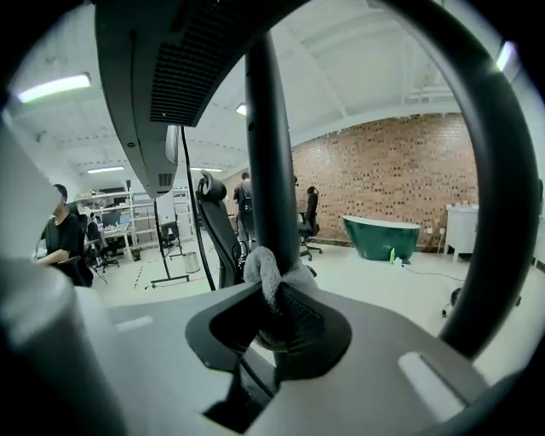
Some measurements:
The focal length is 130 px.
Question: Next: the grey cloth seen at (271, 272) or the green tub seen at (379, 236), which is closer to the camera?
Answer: grey cloth

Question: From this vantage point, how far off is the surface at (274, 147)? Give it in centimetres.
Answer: 11.7

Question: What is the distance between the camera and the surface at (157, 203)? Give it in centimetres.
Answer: 136.2

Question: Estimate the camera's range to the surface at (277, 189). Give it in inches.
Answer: 5.1

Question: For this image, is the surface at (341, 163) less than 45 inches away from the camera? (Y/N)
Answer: N

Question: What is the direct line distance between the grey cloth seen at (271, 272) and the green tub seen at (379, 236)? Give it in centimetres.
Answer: 223.6

